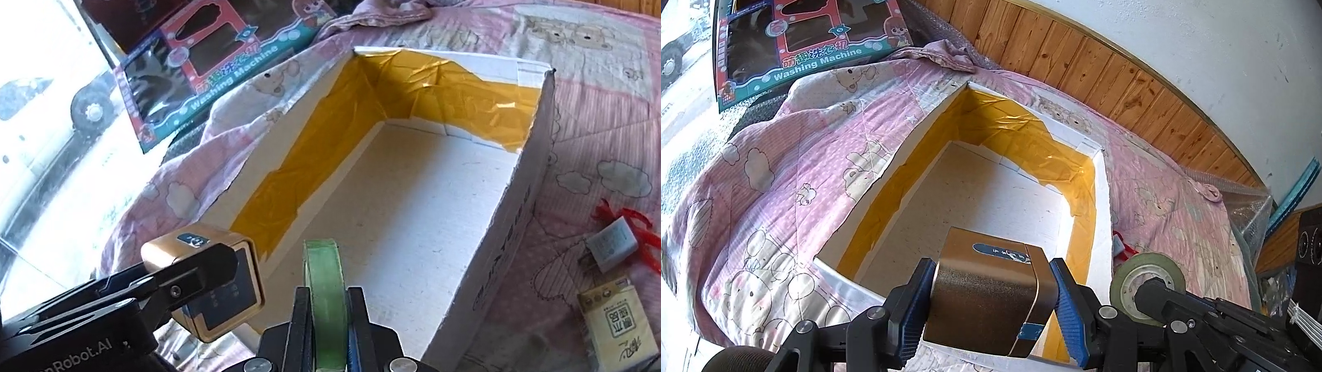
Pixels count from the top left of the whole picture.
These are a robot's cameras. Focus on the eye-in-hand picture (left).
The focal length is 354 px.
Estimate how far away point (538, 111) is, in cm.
21.7
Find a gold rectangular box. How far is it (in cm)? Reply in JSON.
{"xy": [238, 286], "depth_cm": 17.8}
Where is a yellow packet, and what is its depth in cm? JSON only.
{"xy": [615, 331], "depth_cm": 18.1}
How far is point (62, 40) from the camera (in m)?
3.245
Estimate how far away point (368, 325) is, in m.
0.097
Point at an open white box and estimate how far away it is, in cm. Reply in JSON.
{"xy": [507, 228], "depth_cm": 21.4}
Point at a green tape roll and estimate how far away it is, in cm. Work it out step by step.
Position in the image: (323, 302)
Endpoints: (312, 308), (346, 305)
Apparent size = √((346 − 312)² + (308 − 305)²) = 34 px
True size ≈ 1.1 cm
Distance from the camera = focal length × true size / apparent size = 354 × 1.1 / 34 = 11.5 cm
